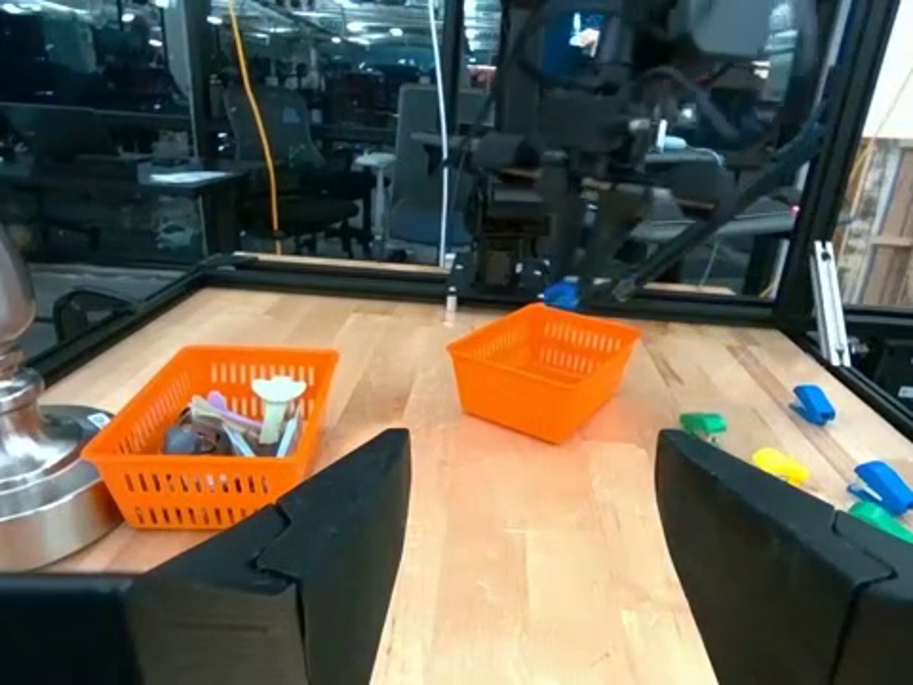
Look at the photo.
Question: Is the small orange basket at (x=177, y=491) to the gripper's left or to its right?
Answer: left

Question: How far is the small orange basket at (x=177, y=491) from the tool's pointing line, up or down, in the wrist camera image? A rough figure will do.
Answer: down by 0.13 metres

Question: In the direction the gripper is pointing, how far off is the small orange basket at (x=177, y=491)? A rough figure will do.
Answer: 0.19 metres

